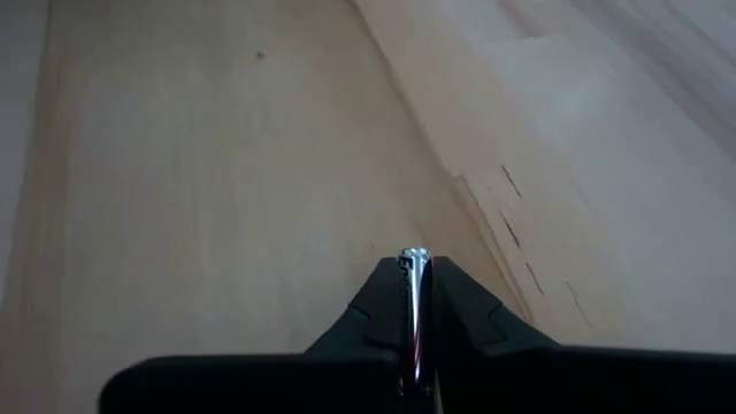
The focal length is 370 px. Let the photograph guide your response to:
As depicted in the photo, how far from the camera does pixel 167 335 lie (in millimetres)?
97

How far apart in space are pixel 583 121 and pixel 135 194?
0.524 feet

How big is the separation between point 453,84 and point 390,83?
25 mm

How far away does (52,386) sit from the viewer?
9.0cm

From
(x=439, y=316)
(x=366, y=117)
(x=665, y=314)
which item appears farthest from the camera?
(x=366, y=117)

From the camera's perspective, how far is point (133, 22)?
15.9 cm

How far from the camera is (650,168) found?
0.434 feet

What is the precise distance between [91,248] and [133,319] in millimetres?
27

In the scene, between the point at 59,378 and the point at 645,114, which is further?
the point at 645,114

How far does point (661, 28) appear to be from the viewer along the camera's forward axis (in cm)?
17.5

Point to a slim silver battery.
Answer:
(413, 301)

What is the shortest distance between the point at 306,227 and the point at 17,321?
0.078 metres

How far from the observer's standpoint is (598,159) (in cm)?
13.3

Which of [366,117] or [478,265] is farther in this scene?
[366,117]

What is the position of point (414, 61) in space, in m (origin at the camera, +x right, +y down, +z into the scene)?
(0.018, -0.061, 0.155)

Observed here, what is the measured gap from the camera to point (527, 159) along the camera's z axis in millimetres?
131

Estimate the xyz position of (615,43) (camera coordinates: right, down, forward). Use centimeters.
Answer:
(11.0, -7.5, 16.8)

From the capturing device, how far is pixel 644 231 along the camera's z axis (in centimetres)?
11.9
